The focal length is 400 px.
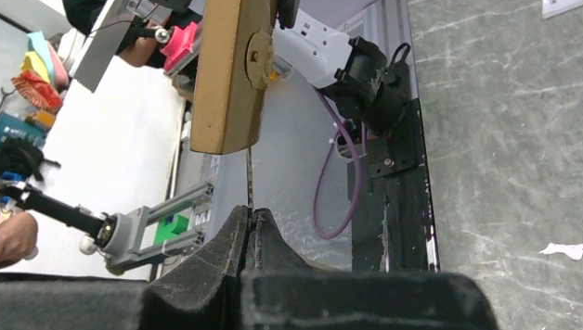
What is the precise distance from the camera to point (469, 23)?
0.60 meters

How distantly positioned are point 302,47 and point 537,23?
302 mm

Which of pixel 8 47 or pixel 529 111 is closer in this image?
pixel 529 111

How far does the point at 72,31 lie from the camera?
9.205 feet

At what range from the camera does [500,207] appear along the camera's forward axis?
0.45m

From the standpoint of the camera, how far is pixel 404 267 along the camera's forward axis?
49.8 centimetres

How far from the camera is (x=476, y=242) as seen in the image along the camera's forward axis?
0.45 metres

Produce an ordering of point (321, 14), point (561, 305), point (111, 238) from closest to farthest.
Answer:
point (561, 305) < point (321, 14) < point (111, 238)

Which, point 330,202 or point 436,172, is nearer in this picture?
point 436,172

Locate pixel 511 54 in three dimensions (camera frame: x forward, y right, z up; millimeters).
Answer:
(527, 280, 142)

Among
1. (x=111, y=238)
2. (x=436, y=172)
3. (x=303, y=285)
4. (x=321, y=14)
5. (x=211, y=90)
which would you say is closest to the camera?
(x=303, y=285)

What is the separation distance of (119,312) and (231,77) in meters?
0.07

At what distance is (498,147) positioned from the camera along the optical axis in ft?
1.59

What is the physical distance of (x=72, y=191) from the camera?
2401mm

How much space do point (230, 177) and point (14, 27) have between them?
290.5cm

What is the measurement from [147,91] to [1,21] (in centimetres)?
110.9

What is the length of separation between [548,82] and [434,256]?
239 mm

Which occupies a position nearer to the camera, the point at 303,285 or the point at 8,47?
the point at 303,285

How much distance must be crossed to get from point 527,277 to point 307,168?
1.257 ft

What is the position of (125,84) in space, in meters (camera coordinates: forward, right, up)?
(2.977, -1.257, 0.608)

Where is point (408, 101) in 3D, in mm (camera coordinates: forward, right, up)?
(606, 173, 94)

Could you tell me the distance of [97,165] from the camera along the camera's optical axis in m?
2.58

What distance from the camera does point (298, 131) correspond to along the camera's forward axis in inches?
30.77
